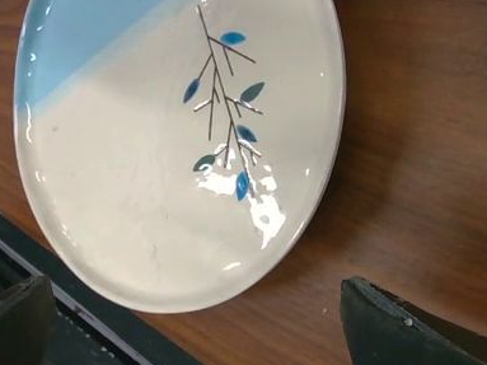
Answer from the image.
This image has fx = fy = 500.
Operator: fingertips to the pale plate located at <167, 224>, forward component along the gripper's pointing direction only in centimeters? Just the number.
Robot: 8.2
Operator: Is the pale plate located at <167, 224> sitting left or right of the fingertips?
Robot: left
